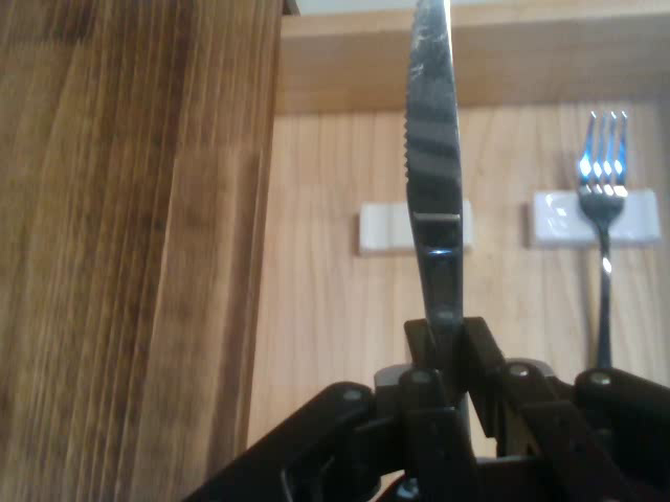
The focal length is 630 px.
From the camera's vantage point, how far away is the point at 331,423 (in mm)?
122

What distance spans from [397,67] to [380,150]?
60mm

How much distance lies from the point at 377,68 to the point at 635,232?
19.1 centimetres

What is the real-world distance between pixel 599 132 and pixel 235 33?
244 mm

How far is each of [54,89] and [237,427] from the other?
0.226 meters

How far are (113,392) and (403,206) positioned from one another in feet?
0.680

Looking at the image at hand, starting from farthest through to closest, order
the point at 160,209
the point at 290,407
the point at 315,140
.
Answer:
1. the point at 315,140
2. the point at 290,407
3. the point at 160,209

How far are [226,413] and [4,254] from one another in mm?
154

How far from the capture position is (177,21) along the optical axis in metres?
0.377

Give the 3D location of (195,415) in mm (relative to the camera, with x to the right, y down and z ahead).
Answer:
(-67, 79, 302)

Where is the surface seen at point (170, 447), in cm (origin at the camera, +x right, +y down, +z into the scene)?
(-7.8, 9.3, 29.9)

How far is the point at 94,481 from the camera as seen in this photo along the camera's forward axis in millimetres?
299

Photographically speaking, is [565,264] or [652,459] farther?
[565,264]

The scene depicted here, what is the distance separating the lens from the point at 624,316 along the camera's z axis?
0.389 m

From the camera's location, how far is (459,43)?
15.22 inches

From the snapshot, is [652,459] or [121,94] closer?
[652,459]

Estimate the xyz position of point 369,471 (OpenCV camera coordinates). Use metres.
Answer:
(0.007, 0.045, 0.130)

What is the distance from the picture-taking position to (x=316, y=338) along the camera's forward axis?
41.0 cm

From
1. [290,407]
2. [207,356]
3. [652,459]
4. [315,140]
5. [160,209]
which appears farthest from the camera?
[315,140]

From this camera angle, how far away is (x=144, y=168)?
0.348 metres

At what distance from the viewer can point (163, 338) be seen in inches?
12.44

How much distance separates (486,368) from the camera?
0.149m
